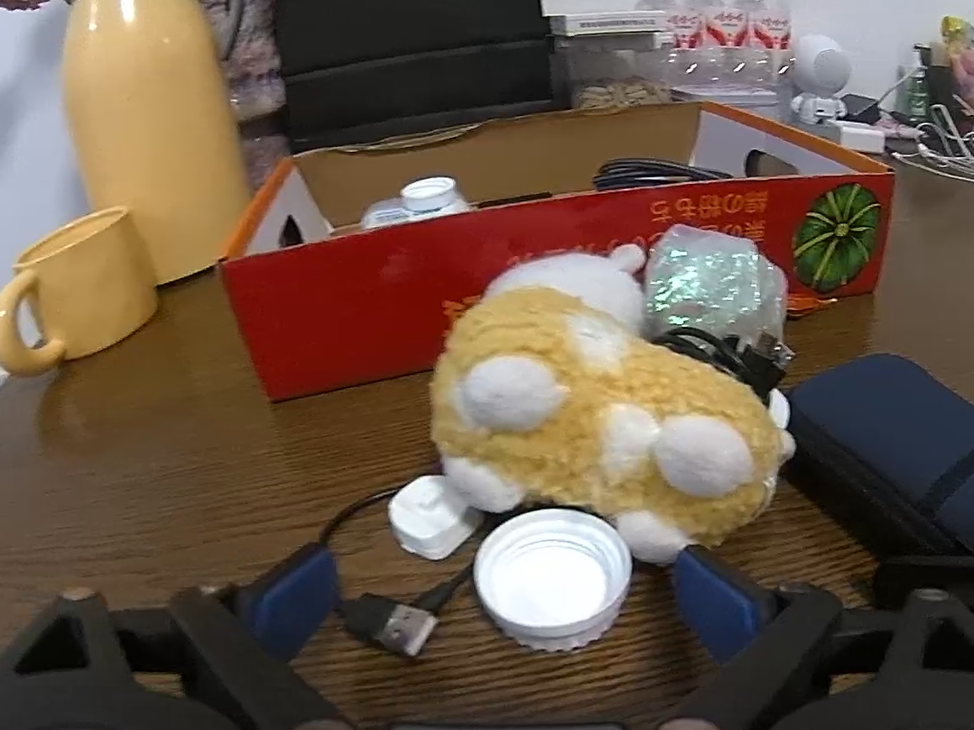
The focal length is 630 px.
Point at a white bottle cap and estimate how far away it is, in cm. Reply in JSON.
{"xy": [551, 590], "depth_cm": 15.3}
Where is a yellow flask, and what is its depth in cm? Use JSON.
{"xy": [146, 111], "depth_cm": 36.0}
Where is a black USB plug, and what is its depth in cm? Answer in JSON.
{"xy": [390, 627], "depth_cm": 15.1}
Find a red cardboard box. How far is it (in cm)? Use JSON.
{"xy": [373, 304], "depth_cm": 25.0}
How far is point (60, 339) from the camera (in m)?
0.34
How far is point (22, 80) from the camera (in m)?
0.51
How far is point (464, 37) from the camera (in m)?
0.51
